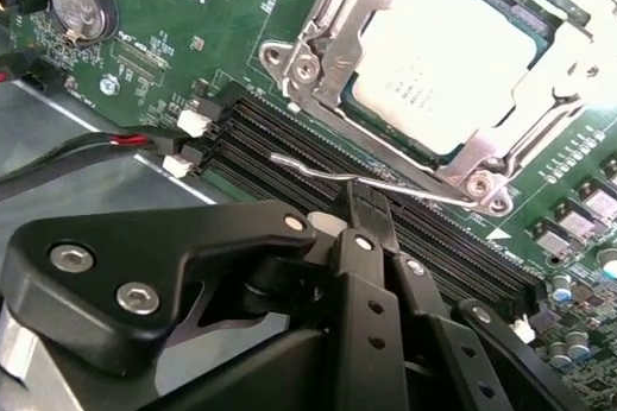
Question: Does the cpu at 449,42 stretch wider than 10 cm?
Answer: No

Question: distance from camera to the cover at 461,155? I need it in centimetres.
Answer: Approximately 15.2 cm.

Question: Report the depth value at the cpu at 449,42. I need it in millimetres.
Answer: The depth is 133 mm.

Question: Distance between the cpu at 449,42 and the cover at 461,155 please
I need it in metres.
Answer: approx 0.036 m

